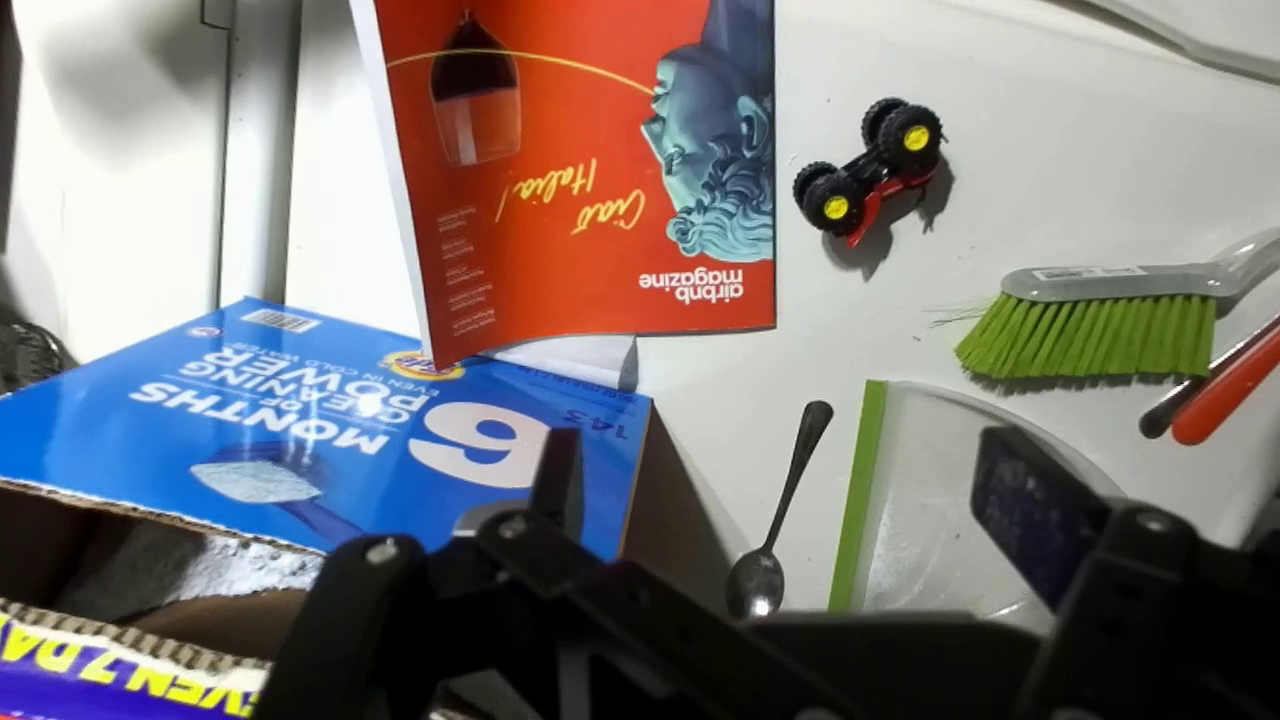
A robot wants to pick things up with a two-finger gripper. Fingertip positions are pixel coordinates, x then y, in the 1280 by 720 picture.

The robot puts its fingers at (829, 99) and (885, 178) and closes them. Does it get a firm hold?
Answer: No

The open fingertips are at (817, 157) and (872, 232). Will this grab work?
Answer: Yes

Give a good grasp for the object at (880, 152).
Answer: [[813, 232], [918, 98]]

